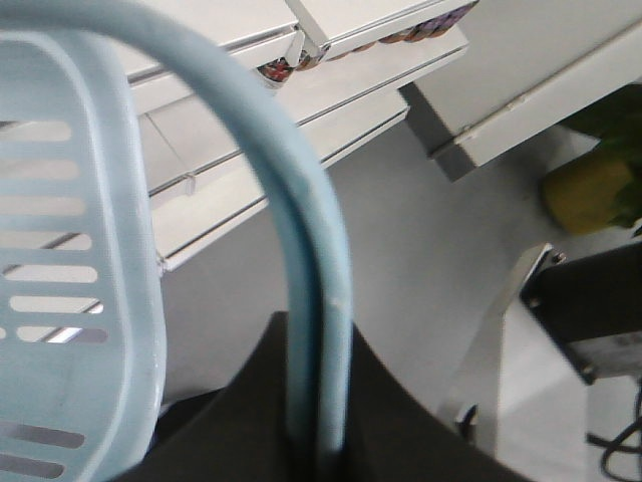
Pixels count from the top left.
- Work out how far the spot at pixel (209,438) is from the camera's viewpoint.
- 68 mm
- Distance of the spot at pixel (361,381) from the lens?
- 84 mm
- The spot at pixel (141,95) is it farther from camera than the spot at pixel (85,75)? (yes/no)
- yes
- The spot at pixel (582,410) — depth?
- 407 mm
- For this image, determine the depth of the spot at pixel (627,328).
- 371 mm
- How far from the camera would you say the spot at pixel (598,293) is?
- 383 mm
